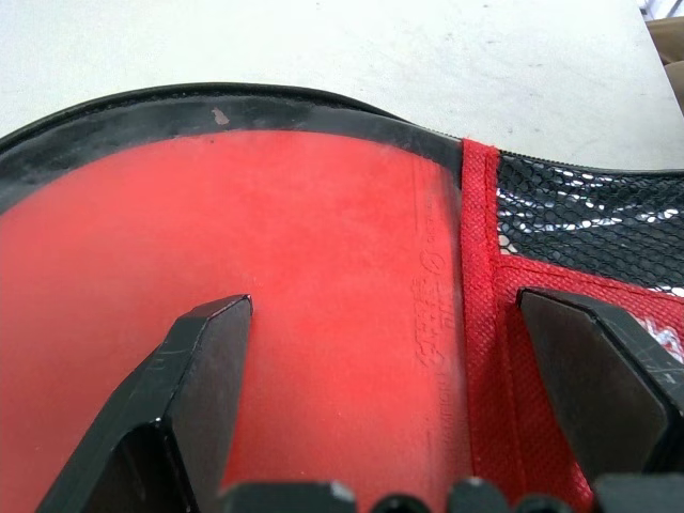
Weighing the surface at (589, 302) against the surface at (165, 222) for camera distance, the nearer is the surface at (589, 302).
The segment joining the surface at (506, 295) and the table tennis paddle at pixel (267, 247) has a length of 6cm.
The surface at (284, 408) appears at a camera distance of 10cm.
